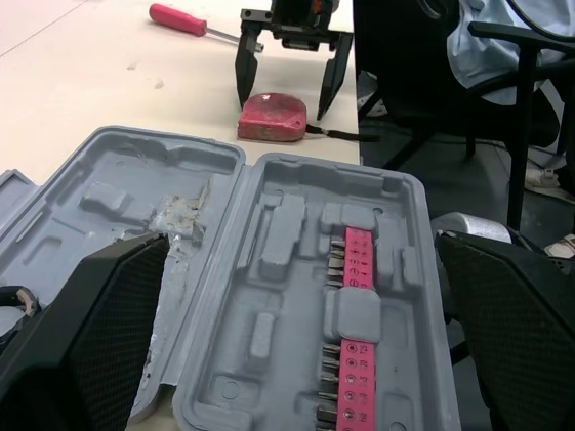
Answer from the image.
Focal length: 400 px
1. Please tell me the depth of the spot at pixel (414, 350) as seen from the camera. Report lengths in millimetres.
210 mm
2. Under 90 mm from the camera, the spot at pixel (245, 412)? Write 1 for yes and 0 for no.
0
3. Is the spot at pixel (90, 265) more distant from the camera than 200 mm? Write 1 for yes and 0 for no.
0
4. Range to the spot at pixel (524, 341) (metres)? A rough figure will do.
0.07 m
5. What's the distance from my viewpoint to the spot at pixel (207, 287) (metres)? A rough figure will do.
0.22 m
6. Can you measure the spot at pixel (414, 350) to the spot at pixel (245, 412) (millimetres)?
93 mm
